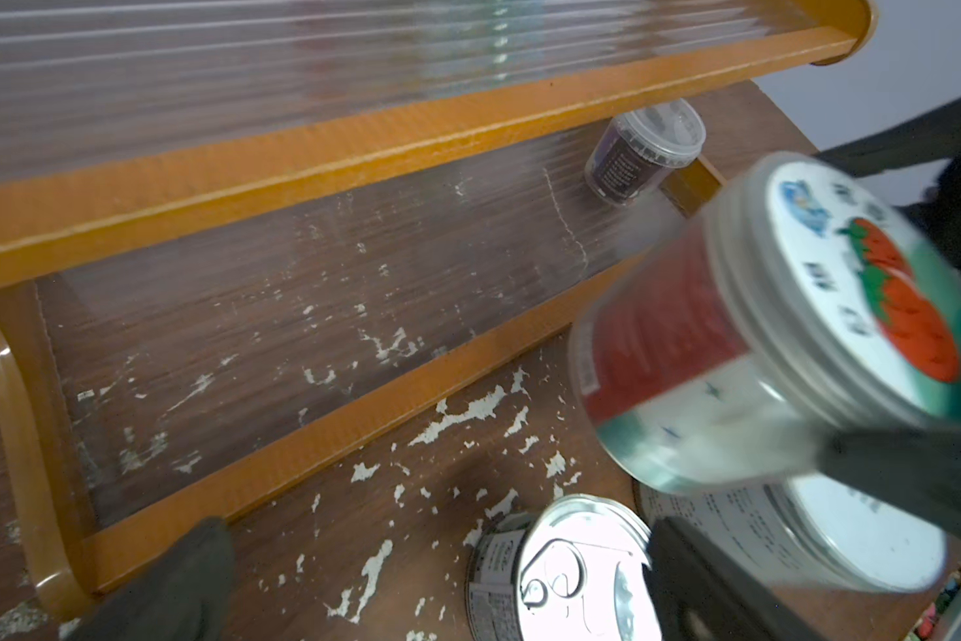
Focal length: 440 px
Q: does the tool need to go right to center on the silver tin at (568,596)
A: Yes.
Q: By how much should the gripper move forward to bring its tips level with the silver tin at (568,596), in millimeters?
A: 42 millimeters.
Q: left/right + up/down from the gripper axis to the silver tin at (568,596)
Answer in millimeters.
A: 53 millimeters to the right, then 92 millimeters down.
